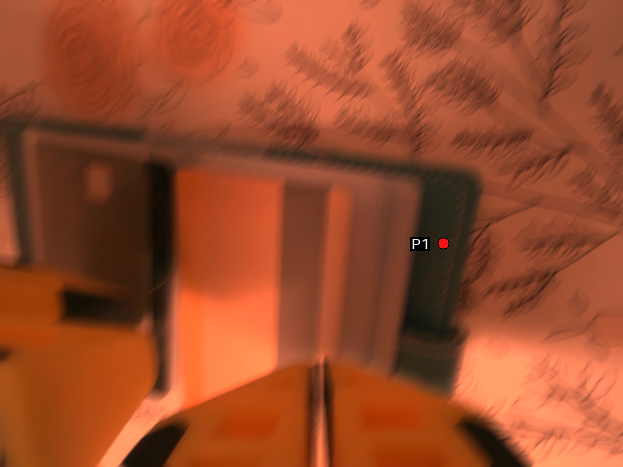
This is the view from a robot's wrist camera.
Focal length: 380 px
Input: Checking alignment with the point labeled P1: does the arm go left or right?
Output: Right.
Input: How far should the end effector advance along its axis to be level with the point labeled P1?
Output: 0.7 inches.
